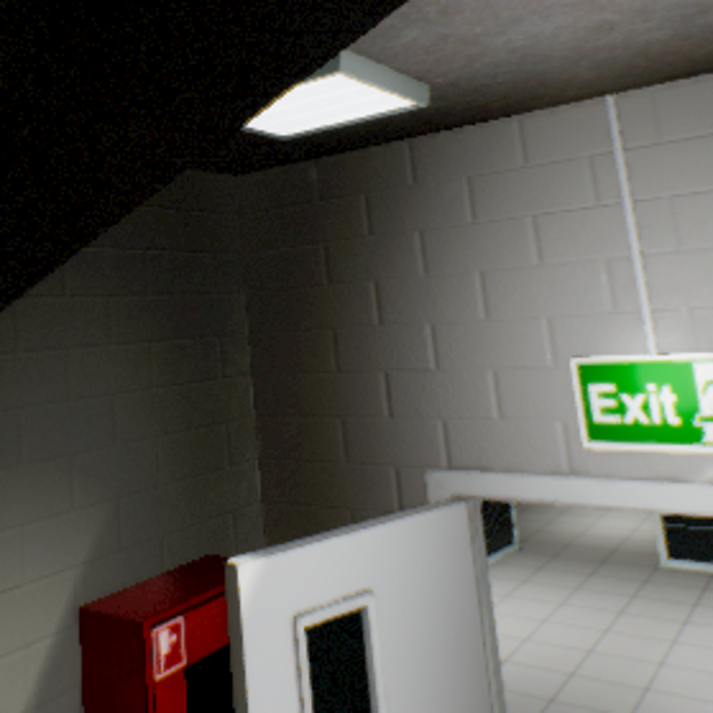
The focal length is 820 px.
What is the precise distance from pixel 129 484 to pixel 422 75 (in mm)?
1651

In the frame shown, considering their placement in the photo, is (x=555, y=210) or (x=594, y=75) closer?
(x=594, y=75)

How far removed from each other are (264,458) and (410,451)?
0.64m

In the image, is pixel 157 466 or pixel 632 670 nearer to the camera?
pixel 157 466

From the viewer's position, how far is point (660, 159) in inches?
105

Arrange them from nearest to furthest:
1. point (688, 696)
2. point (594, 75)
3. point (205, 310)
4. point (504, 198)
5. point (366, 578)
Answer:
1. point (594, 75)
2. point (366, 578)
3. point (504, 198)
4. point (205, 310)
5. point (688, 696)

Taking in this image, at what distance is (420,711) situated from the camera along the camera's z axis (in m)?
2.82

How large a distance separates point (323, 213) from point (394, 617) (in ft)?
4.67

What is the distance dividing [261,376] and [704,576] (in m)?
7.33

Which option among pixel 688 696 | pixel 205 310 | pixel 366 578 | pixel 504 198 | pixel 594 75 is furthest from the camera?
pixel 688 696

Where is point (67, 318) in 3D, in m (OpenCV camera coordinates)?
(-0.94, -0.12, 2.59)

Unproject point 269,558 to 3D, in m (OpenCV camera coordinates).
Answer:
(-0.26, 0.53, 2.41)

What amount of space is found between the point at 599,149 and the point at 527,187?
251mm

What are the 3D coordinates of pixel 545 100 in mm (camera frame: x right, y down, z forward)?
(597, -835, 2700)

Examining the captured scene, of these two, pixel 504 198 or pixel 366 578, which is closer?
pixel 366 578

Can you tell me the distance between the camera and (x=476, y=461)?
3.06 metres

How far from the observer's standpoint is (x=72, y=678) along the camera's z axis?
261 cm

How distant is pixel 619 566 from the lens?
9.90 metres

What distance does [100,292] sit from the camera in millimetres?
2721

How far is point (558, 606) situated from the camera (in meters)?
8.67

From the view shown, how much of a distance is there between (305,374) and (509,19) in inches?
70.8

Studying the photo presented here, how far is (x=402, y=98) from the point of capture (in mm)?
2225

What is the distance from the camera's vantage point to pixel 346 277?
3224mm
